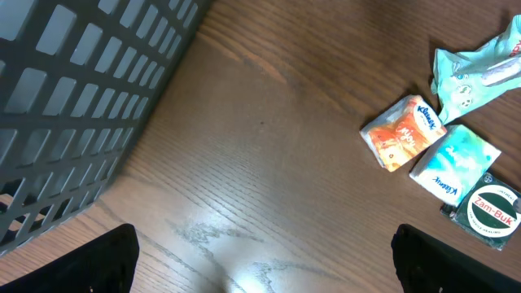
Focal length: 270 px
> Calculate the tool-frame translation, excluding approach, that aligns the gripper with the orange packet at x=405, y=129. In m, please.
0.149 m to the right, then 0.031 m down
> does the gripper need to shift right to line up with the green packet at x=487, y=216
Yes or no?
Yes
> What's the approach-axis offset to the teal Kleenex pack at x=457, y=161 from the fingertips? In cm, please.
16.8 cm
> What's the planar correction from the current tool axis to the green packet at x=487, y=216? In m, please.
0.239 m to the right, then 0.115 m down
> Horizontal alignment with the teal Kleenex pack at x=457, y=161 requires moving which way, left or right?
Right
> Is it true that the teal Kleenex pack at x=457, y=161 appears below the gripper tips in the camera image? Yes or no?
No
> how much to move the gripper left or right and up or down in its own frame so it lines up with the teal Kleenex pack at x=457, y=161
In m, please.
0.203 m to the right, then 0.061 m down
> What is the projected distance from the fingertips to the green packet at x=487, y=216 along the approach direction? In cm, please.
14.7 cm
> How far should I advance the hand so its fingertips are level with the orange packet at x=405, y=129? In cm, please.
18.2 cm
